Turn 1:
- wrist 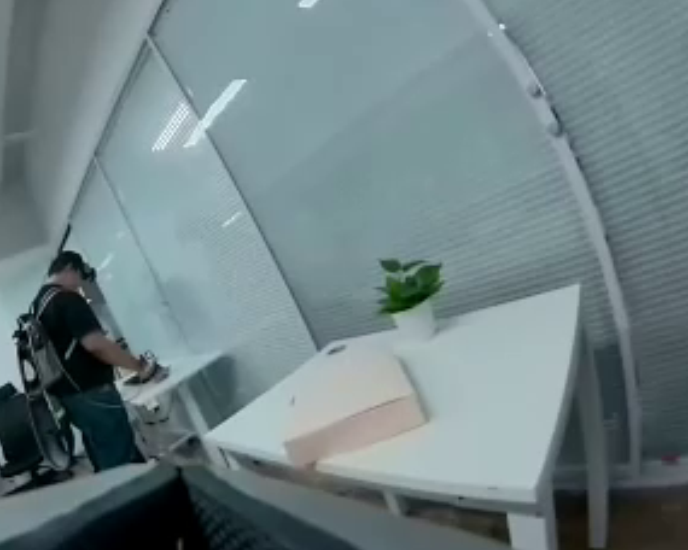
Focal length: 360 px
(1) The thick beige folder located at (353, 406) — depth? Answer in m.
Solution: 0.64 metres
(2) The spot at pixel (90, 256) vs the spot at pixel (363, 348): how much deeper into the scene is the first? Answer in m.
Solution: 1.65 metres
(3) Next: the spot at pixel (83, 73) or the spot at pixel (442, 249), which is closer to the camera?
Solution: the spot at pixel (442, 249)
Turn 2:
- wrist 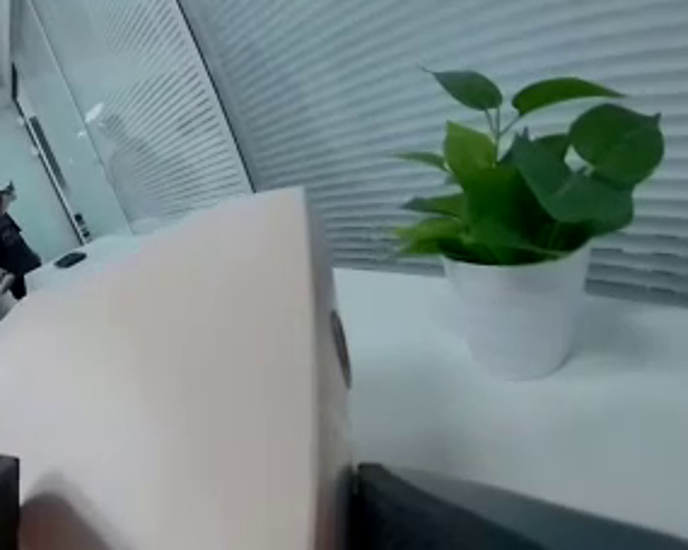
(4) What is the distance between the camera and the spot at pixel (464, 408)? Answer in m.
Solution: 0.27 metres
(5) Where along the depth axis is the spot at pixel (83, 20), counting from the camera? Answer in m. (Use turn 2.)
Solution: 0.94 metres
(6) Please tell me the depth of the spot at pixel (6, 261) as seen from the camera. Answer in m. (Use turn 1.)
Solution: 2.89 metres
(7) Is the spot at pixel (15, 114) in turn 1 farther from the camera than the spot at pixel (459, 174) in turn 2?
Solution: yes
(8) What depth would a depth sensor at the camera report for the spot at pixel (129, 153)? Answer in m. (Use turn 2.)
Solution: 1.22 metres
